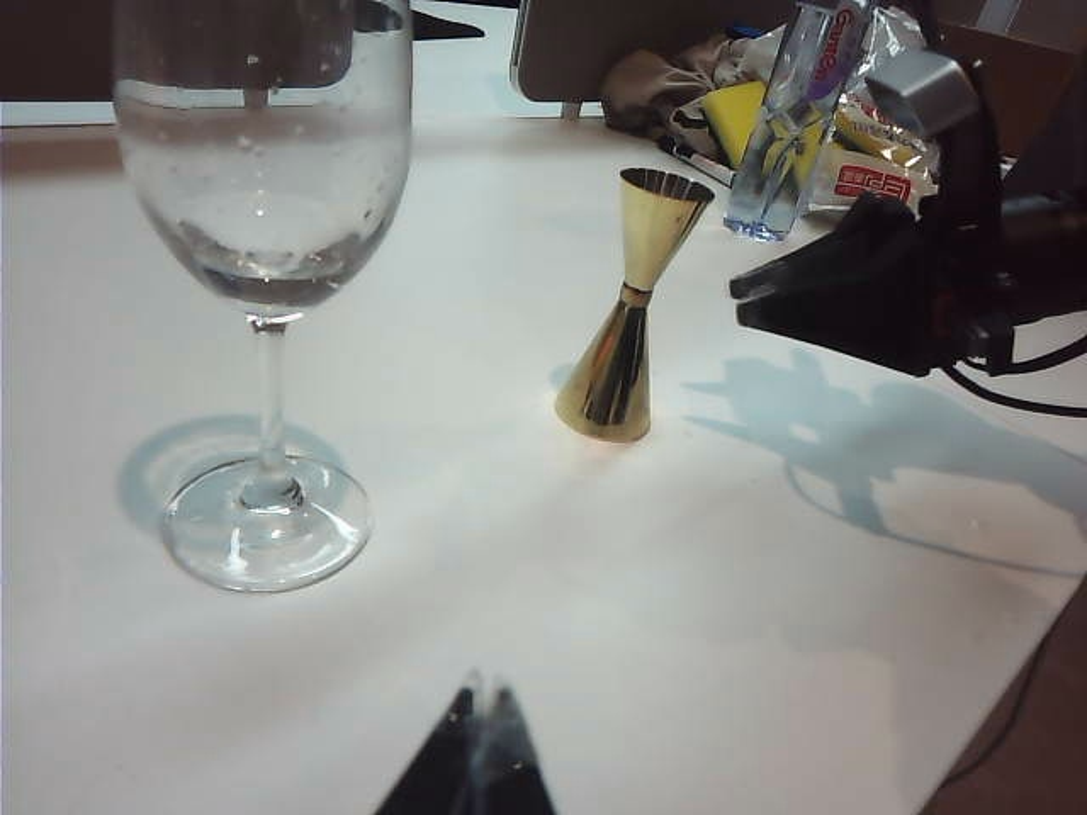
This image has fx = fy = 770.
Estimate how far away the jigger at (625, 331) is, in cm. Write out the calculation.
True span ≈ 13.0 cm
Edge pixels: (596, 437), (670, 174)
Apparent span = √((670 - 596)² + (437 - 174)²) = 273 px
Distance from the camera = focal length × true span / apparent span = 770 × 13.0 / 273 = 36.7 cm
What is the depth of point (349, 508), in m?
0.304
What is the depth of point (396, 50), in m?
0.206
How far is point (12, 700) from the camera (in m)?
0.218
